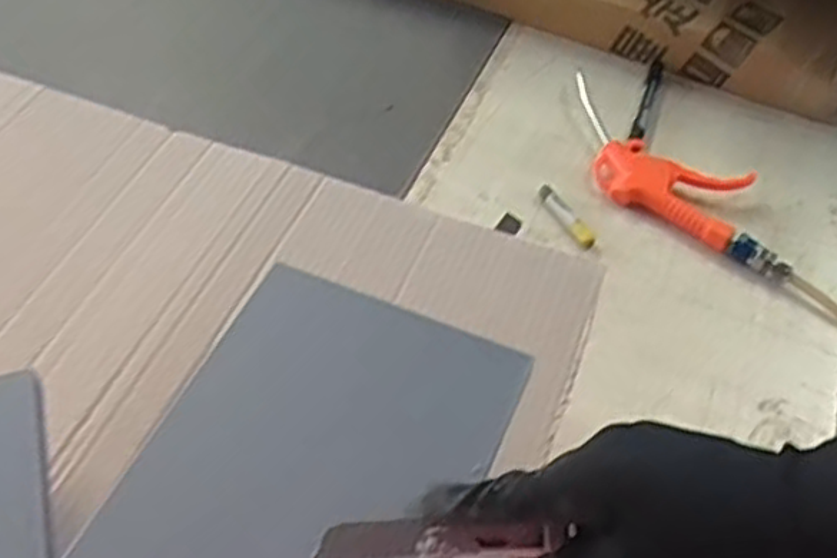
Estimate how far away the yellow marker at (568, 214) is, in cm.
79.3
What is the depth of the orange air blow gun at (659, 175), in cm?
82.6
